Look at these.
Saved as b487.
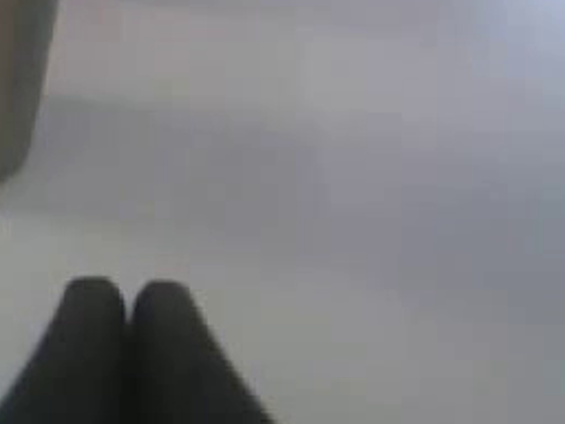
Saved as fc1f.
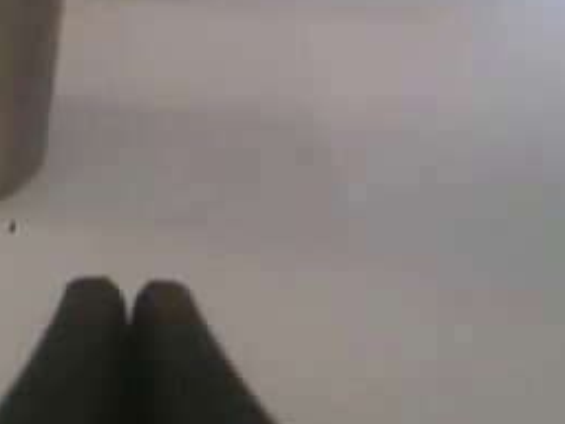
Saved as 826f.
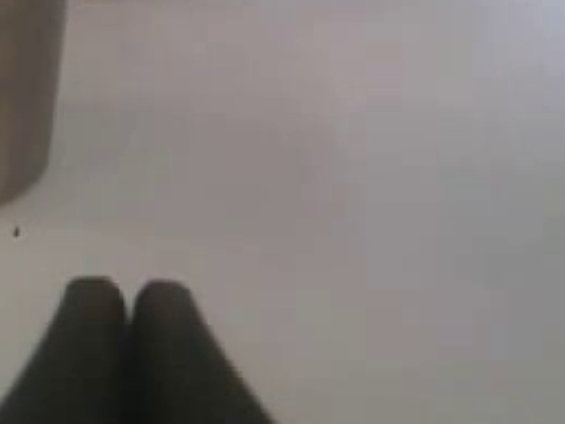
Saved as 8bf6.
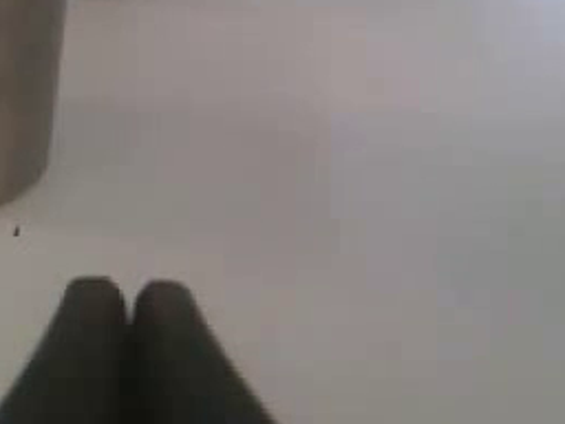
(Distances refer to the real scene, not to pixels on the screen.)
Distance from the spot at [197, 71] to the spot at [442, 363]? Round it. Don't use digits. six inches
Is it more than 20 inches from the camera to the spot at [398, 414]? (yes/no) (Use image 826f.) no
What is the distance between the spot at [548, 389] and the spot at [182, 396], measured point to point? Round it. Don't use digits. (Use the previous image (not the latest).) ten inches
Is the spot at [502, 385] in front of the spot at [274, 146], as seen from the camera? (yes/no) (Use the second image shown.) yes
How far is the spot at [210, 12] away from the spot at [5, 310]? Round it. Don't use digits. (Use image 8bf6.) seven inches
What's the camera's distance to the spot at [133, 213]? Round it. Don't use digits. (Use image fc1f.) fourteen inches
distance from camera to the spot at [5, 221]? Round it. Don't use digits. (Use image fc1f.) thirteen inches
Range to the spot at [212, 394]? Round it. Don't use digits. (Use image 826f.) four inches
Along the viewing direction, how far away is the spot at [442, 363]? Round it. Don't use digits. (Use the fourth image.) thirteen inches
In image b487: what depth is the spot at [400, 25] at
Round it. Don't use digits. nineteen inches
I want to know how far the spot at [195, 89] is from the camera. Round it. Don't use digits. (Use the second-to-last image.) sixteen inches
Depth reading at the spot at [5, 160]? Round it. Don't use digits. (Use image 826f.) thirteen inches
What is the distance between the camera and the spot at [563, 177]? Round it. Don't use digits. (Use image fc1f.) fifteen inches
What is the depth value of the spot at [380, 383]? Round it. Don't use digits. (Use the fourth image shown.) twelve inches
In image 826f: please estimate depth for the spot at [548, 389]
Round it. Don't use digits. thirteen inches
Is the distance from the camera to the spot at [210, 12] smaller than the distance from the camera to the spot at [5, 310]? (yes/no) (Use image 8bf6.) no
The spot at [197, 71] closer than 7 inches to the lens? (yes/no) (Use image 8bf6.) no
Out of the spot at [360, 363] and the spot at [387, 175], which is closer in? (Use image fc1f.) the spot at [360, 363]
